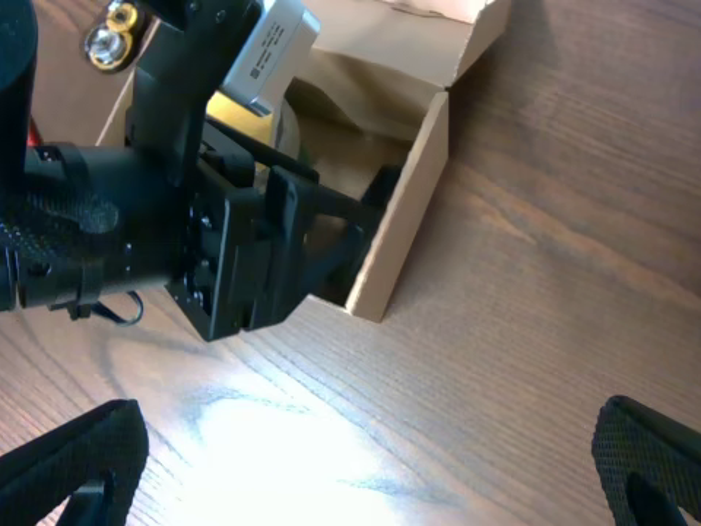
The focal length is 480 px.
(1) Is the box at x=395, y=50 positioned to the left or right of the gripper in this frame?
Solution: right
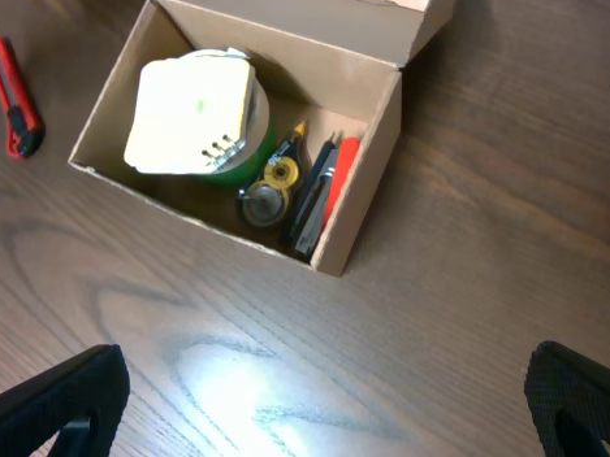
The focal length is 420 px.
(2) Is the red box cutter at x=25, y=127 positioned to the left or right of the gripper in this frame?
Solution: left
